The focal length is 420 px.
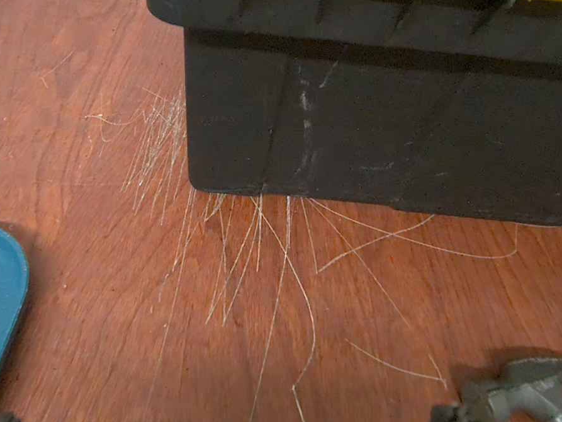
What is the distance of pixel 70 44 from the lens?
30.7 centimetres

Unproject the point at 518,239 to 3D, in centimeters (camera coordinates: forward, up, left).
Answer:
(24.5, -1.4, -12.7)

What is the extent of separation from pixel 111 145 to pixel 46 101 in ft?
0.21

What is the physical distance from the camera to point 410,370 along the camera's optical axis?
0.19m

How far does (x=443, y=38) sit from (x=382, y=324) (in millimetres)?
115

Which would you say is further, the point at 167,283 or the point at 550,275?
the point at 550,275

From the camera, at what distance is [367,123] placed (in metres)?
0.19

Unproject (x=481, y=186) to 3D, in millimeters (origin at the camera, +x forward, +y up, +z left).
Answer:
(228, 12, -101)

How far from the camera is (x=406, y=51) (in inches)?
6.42

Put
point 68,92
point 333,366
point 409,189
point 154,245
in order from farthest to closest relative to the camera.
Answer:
point 68,92, point 409,189, point 154,245, point 333,366

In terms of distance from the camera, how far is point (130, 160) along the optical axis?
0.24m

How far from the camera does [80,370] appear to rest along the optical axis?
16.4cm

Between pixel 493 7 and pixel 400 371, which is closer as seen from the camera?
pixel 493 7

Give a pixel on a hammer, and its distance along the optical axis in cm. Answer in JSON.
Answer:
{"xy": [552, 393], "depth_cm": 17.6}

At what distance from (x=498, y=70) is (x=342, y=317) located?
0.11 metres

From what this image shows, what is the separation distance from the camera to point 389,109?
0.19 m

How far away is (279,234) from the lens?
221mm

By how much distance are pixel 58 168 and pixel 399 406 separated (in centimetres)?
20.4
